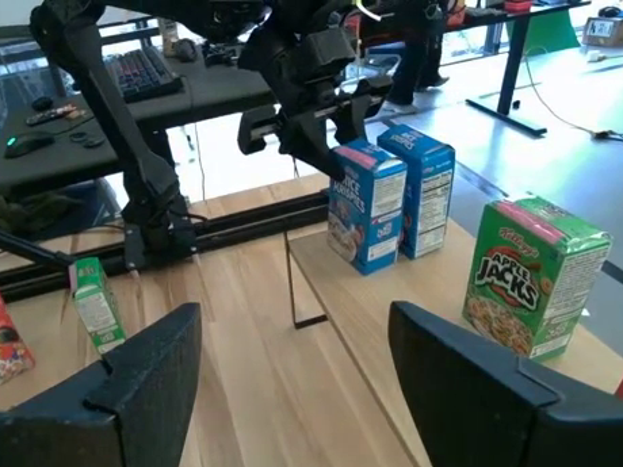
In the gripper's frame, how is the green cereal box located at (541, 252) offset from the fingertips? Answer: right by 18.4 cm, down by 5.5 cm, forward by 18.3 cm
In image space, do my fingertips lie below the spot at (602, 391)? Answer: no
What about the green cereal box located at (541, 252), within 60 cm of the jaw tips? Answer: yes
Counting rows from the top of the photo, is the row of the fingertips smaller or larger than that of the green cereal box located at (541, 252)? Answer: larger
